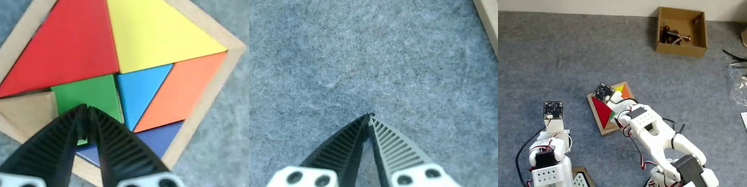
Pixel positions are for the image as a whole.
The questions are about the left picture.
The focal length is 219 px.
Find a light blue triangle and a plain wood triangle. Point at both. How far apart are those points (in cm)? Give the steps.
Light blue triangle: pixel (142, 92), depth ≈ 12.6 cm
Plain wood triangle: pixel (28, 109), depth ≈ 12.1 cm
Difference in the image plane ≈ 6.4 cm
Depth difference = 12.6 - 12.1 = 0.5 cm
Straight-line distance = √(difference in the image plane² + depth difference²) = √(6.4² + 0.5²) = 6.4 cm
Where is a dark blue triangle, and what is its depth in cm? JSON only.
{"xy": [159, 140], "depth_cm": 13.1}
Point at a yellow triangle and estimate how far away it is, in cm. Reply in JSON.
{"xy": [149, 26], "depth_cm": 12.6}
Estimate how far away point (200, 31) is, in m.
0.13
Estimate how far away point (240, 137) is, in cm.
14.8
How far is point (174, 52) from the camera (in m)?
0.13
